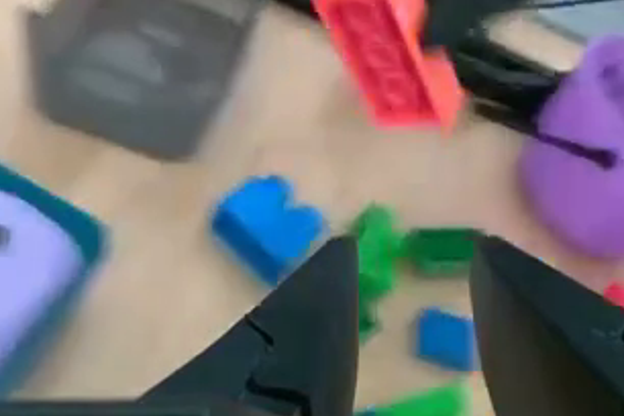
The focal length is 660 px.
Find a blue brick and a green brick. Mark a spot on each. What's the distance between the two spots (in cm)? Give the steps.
Blue brick: pixel (445, 331), depth ≈ 45.6 cm
Green brick: pixel (439, 249), depth ≈ 49.5 cm
Gap across the image ≈ 5.0 cm
Depth gap = 49.5 − 45.6 = 3.9 cm
Total distance = √(gap across the image² + depth gap²) = √(5.0² + 3.9²) = 6.3 cm
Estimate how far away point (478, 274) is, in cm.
10.0
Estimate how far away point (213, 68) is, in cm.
54.7
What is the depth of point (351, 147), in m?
0.556
